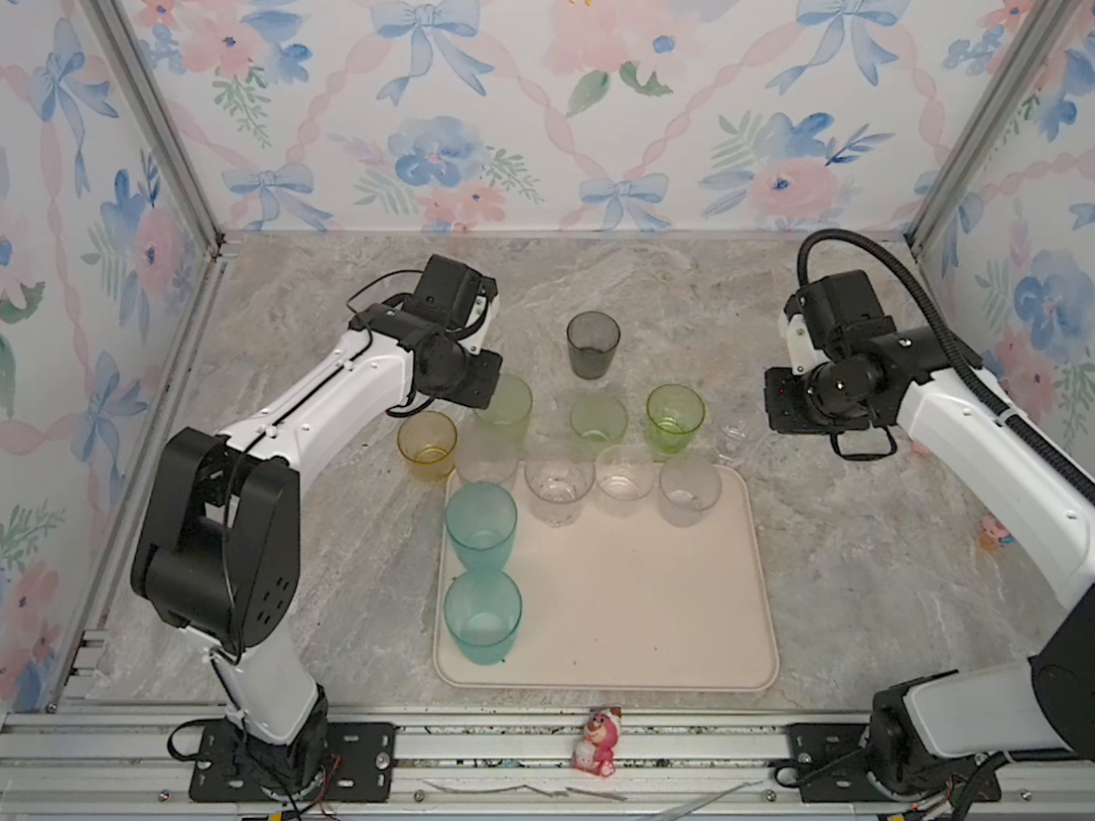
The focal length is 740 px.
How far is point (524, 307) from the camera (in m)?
1.160
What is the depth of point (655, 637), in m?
0.833
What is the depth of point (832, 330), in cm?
68.1
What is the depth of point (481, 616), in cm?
83.9
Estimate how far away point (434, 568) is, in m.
0.884
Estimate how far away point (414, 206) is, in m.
1.246
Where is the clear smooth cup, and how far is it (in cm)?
(558, 478), 95.5 cm
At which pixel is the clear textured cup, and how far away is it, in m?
(624, 475), 0.950 m
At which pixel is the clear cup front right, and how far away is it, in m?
(742, 434), 0.999 m
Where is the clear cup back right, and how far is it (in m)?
(705, 368), 1.084 m
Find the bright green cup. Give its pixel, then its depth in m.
(674, 414), 1.018 m
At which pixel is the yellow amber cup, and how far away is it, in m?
(427, 440), 0.994 m
